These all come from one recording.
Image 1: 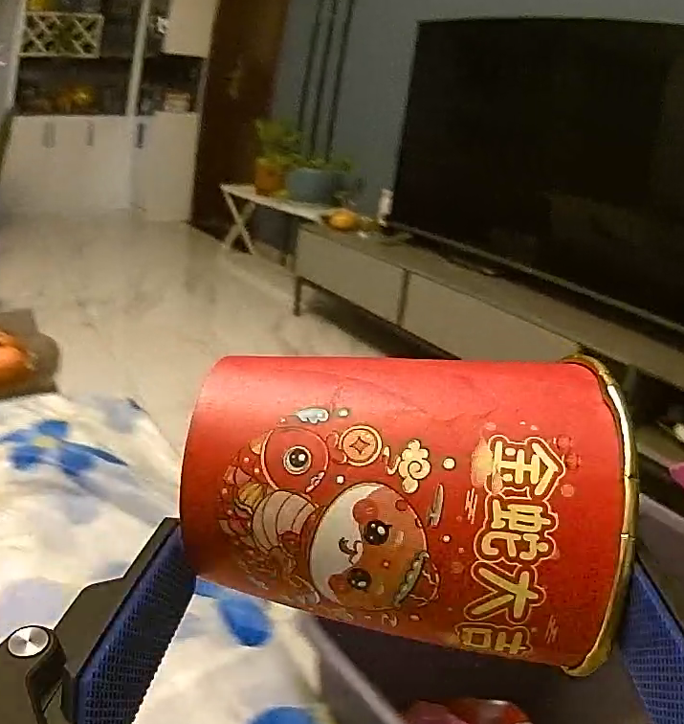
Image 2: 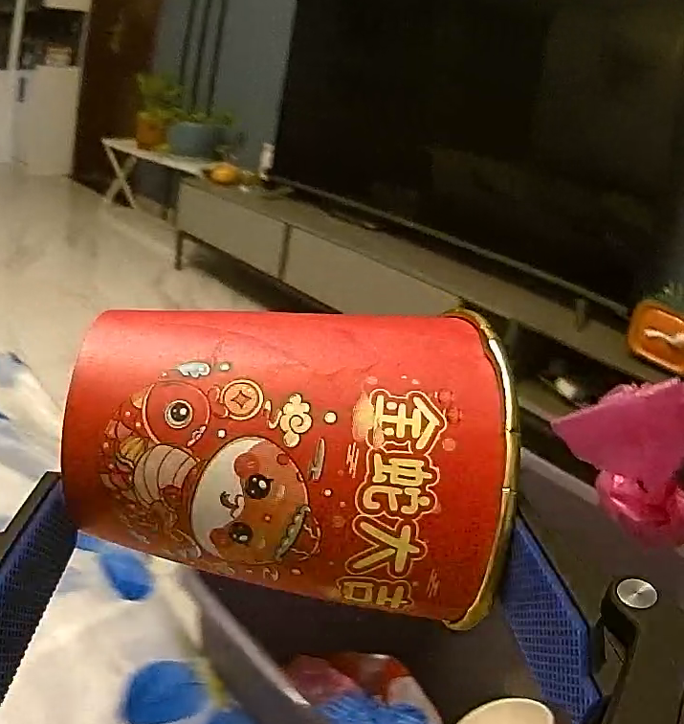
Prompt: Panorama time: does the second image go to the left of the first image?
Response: no

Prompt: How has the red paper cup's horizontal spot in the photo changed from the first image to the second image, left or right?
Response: left

